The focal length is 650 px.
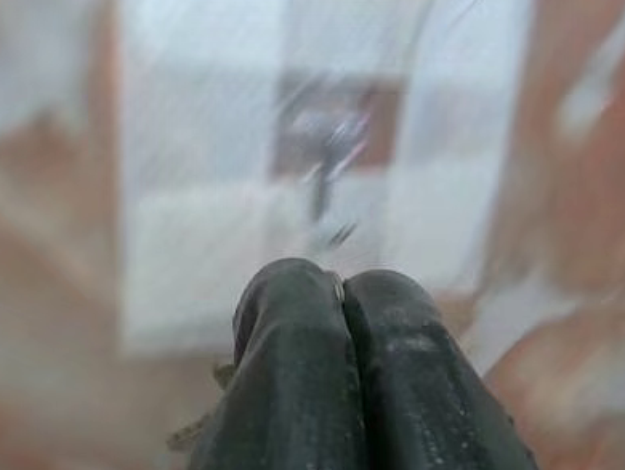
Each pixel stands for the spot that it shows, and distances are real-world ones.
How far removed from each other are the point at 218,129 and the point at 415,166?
50 mm

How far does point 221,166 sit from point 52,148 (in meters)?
0.033

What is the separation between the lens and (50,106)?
0.377ft

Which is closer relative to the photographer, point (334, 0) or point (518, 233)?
point (334, 0)

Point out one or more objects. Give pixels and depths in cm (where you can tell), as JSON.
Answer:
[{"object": "barely visible key", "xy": [202, 427]}, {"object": "vacant hook", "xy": [329, 161], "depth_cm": 14.2}]

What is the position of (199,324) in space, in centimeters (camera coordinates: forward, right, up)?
(14.6, -2.6, -2.0)

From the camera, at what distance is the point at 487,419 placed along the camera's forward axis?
2.47 inches

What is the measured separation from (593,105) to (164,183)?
0.115m

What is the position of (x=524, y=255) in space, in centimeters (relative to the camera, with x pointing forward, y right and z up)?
(18.6, 6.0, -0.6)

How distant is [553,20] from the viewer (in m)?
0.156

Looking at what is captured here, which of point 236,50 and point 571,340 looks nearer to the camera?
point 236,50

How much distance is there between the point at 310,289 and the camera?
8.2 centimetres

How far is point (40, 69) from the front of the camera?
0.112 meters

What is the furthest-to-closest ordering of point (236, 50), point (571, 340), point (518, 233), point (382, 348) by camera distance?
point (571, 340) > point (518, 233) > point (236, 50) > point (382, 348)

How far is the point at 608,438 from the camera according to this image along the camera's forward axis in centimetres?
25.7

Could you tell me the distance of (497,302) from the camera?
0.190 meters

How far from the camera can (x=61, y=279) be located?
0.129 m

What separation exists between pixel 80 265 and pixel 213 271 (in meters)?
0.028
